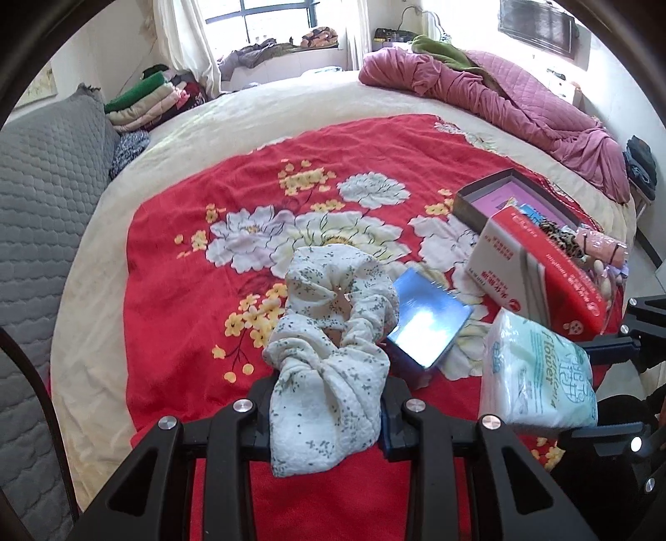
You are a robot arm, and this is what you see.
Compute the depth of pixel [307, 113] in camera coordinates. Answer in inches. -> 26.9 inches
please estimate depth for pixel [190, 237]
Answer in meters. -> 0.376 meters
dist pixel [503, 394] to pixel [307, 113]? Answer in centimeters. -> 87.5 centimeters
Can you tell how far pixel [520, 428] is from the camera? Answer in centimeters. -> 7.0 centimeters
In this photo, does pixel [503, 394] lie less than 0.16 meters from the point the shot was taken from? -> yes
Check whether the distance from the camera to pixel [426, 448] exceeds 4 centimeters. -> yes
